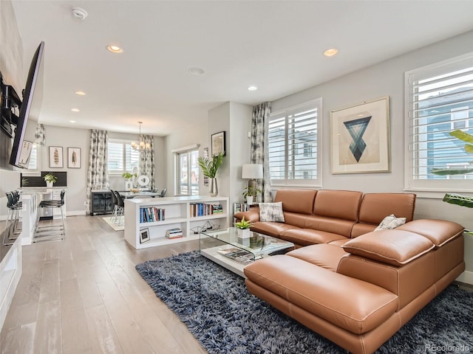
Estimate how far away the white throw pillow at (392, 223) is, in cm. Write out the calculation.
Edge pixels: (373, 230), (405, 217)
True size ~ 36.1 cm
Size in pixels = sqrt((405 - 373)**2 + (230 - 217)**2) = 35 px
Focal length ~ 240 px
Distance = focal length * true size / size in pixels = 240 * 36.1 / 35 = 247.5 cm
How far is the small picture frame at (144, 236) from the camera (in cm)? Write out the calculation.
Edge pixels: (144, 228), (144, 242)
True size ~ 23.4 cm
Size in pixels = 242 - 228 = 14 px
Distance = focal length * true size / size in pixels = 240 * 23.4 / 14 = 401.1 cm
